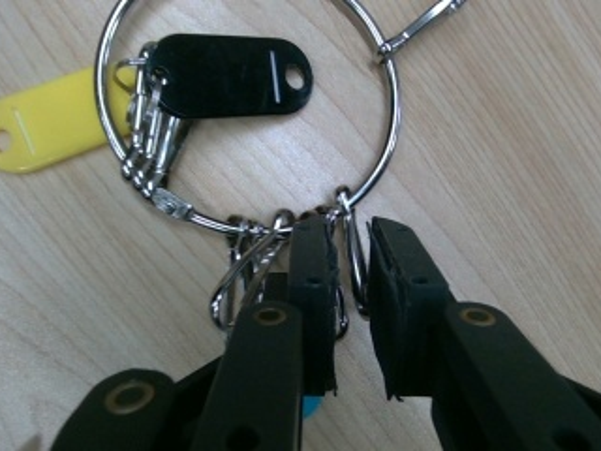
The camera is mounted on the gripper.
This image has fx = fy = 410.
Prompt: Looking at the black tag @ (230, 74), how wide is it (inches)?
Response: I'd put it at 0.9 inches.

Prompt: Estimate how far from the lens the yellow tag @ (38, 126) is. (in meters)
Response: Roughly 0.112 meters.

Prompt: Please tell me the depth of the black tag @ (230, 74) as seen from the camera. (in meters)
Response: Estimated at 0.114 meters.

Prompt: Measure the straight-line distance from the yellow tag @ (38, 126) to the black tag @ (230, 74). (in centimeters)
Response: The distance is about 5.5 centimeters.

